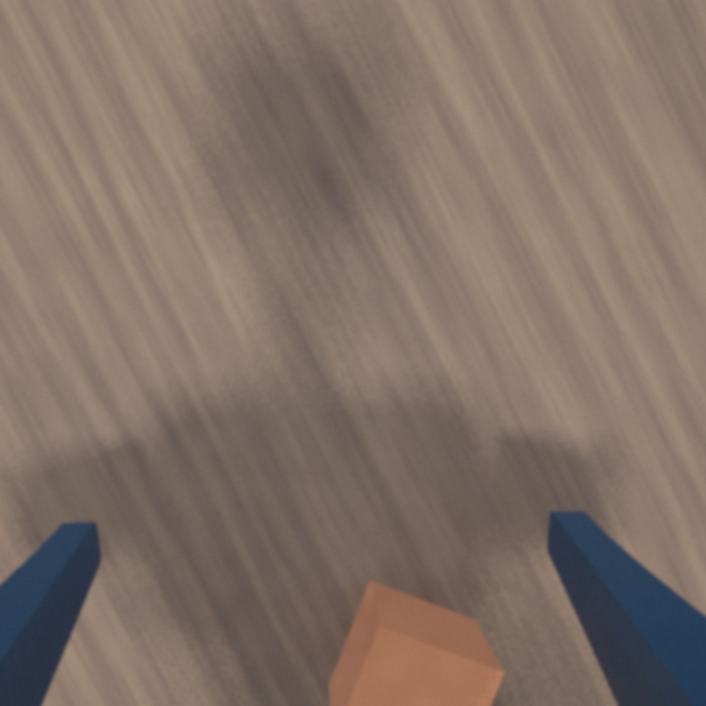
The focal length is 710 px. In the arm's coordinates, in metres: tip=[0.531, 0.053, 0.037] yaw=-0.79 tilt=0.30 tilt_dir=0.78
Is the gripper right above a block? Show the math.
Block: pixel (412, 688)
Where the gripper would land: (323, 483)
Gap right in the picture ≈ 0.020 m
Gap up in the picture ≈ -0.042 m
Picture right, in the arm's axes = (cos(yaw), sin(yaw)) = (cos(-0.79), sin(-0.79)) = (0.704, -0.710)
Picture up, in the arm's axes = (-sin(yaw), cos(yaw)) = (0.710, 0.704)
Move = gap right · picture right + gap up · picture up = 0.020 · (0.704, -0.710) + (-0.042) · (0.710, 0.704) = (-0.016, -0.044) m
New position = tip + move = (0.531, 0.053) + (-0.016, -0.044) = (0.515, 0.009) m
Length of the move = √((-0.016)² + (-0.044)²) = 0.047 m
Lined up (within 0.02 m)? 0.047 ≥ 0.02, so no
